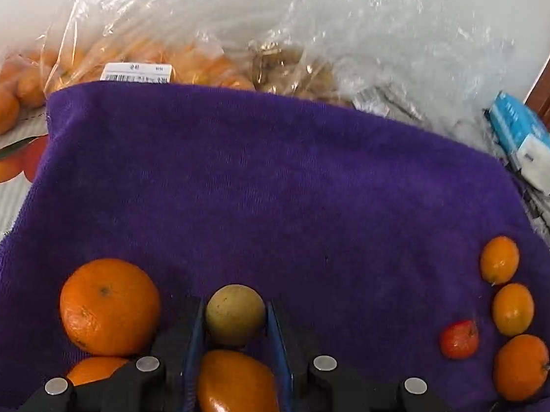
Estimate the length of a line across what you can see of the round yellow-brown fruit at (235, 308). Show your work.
True size ≈ 2.5 cm
Edges: (229, 347), (240, 284)
Size in the image = √((240 − 229)² + (347 − 284)²) = 64 px
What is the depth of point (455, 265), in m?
0.159
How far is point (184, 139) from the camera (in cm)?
17.3
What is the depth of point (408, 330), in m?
0.134
